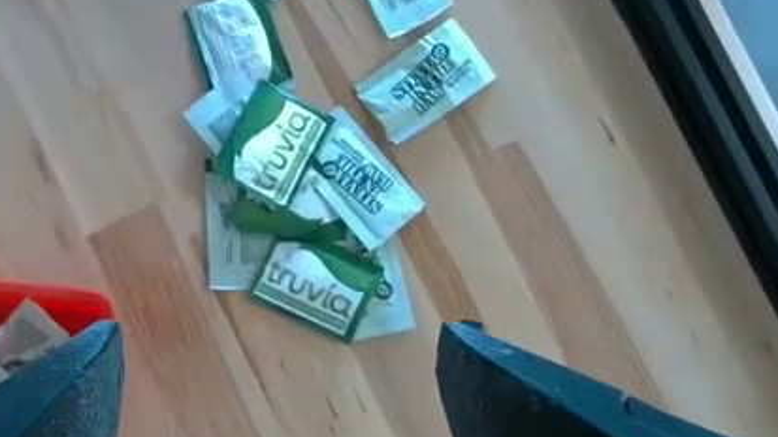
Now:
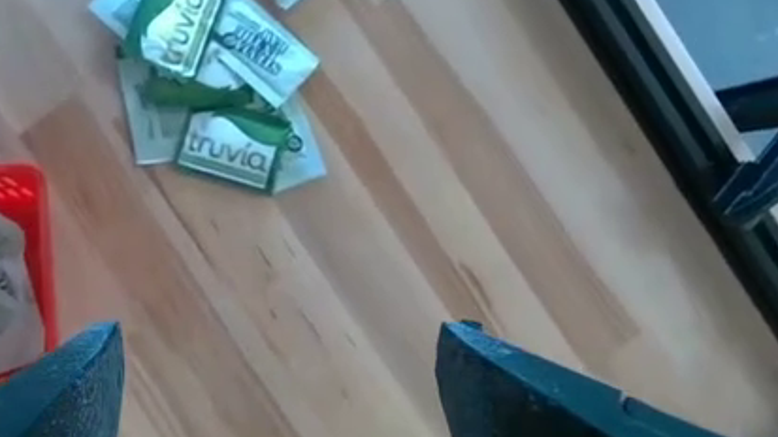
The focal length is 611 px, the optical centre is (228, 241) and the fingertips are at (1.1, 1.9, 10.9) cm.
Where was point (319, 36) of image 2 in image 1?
[428, 178]
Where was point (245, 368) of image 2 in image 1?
out of view
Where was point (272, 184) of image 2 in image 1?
[352, 332]
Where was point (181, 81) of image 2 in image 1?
[270, 207]
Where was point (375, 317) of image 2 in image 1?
out of view
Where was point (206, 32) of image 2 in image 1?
[305, 158]
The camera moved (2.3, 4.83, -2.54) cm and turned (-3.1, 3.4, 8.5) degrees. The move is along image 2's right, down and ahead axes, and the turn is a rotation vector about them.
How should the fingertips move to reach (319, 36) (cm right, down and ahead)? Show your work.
Match in image 1: (428, 178)
Lens distortion: small
Without the rotation = (428, 178) rotated by (3.1, -3.4, -8.5) degrees = (376, 120)
Parallax in y = 120 − 36 = 84 px
Pixels from centre = 120 − 241 = -121 px
Depth = (focal length × move down − pixels from centre × move ahead) / parallax = (611 × 4.83 − (-121) × (-2.54)) / 84 = (2951.13 − 307.34) / 84 = 2643.79 / 84 = 31.5 cm
Right of the camera = (x − centre x) × depth / focal length = (319 − 228) × 31.5 / 611 = 4.7 cm
Down from the camera = (y − centre y) × depth / focal length = (36 − 241) × 31.5 / 611 = -10.6 cm
Offset = (right, down, depth) − fingertips = (4.7, -10.6, 31.5) − (1.1, 1.9, 10.9) = (3.6, -12.5, 20.6) cm
If I closed now, would that point be between the fingertips? no
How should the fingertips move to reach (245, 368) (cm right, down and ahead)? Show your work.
Match in image 1: out of view, so can't triangulate
Depth by eye ≈ 32.1 cm
Right of the camera = (x − centre x) × depth / focal length = (245 − 228) × 32.1 / 611 = 0.9 cm
Down from the camera = (y − centre y) × depth / focal length = (368 − 241) × 32.1 / 611 = 6.7 cm
Offset = (right, down, depth) − fingertips = (0.9, 6.7, 32.1) − (1.1, 1.9, 10.9) = (-0.2, 4.8, 21.2) cm
If I closed now, would that point be between the fingertips? no
